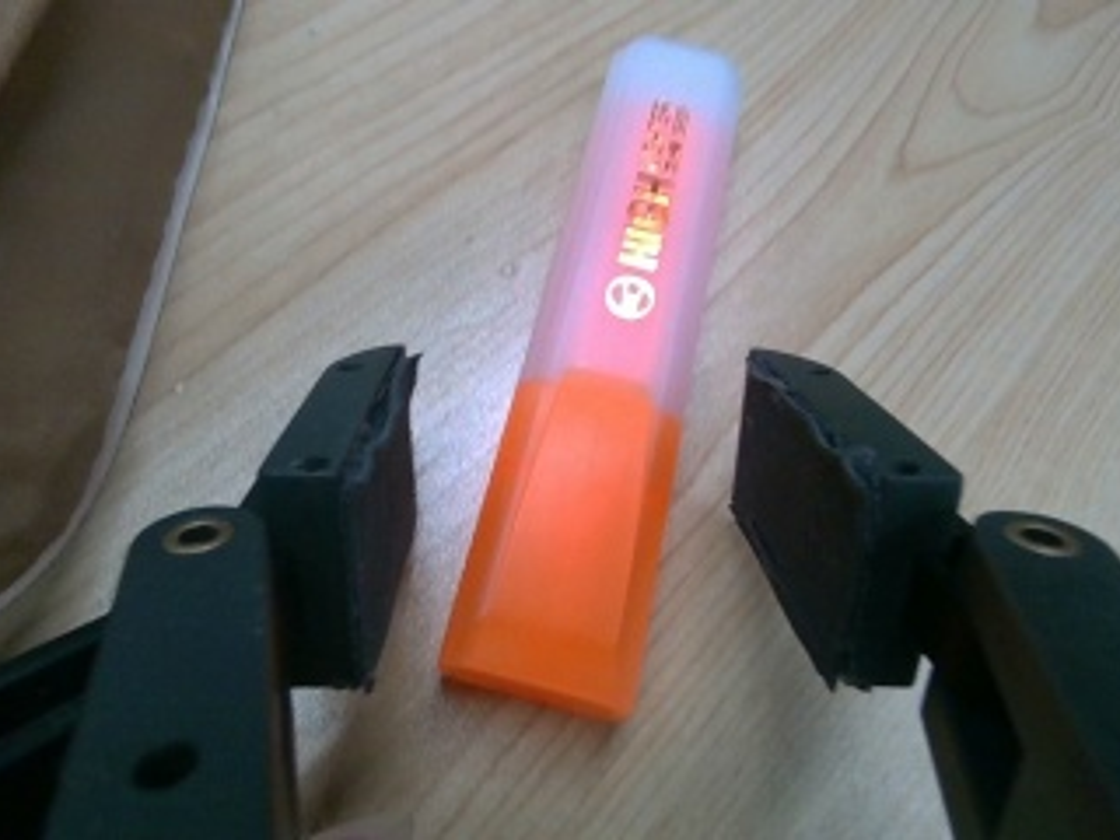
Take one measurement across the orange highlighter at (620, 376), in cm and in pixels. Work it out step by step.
Actual size ≈ 2.3 cm
Edges: (526, 358), (687, 390)
Size in pixels = √((687 − 526)² + (390 − 358)²) = 164 px
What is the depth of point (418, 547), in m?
0.106
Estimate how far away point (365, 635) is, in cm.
7.8
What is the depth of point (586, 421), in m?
0.101
